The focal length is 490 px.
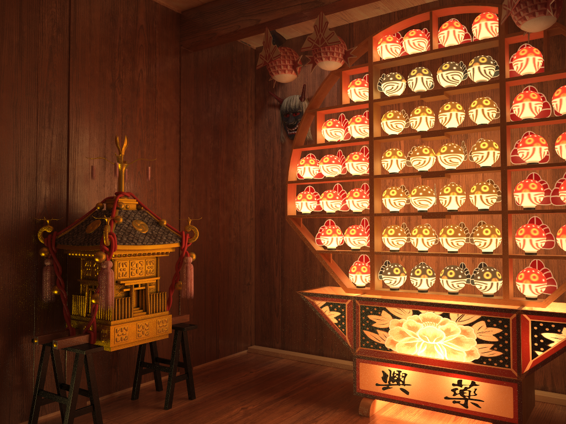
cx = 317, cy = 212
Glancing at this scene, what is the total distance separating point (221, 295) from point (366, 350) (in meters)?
1.46

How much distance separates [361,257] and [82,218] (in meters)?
1.59

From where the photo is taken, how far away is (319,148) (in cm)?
309

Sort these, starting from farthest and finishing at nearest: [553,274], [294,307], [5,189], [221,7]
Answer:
[294,307]
[221,7]
[553,274]
[5,189]

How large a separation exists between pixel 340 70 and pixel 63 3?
5.27ft

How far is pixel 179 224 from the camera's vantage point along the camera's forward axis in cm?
340

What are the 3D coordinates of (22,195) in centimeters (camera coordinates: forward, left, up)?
(252, 152, 8)

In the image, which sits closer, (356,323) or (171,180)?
(356,323)

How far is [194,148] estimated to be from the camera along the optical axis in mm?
3538

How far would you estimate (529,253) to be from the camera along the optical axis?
7.83 ft

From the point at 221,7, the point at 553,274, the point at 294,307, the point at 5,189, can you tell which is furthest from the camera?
the point at 294,307

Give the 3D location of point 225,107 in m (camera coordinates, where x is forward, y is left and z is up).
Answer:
(3.82, 0.71, 0.81)

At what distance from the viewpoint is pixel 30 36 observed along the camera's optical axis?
257 centimetres

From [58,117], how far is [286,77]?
4.22ft

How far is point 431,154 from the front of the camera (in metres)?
2.66

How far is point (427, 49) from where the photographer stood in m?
2.77

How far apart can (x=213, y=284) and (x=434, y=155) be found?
6.33ft

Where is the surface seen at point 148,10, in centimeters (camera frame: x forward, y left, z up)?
(322, 111, 133)

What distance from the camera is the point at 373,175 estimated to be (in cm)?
282

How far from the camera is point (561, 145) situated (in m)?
2.30

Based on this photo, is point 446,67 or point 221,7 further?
point 221,7

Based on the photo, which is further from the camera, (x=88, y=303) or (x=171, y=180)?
(x=171, y=180)

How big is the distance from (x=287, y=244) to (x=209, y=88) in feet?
4.40
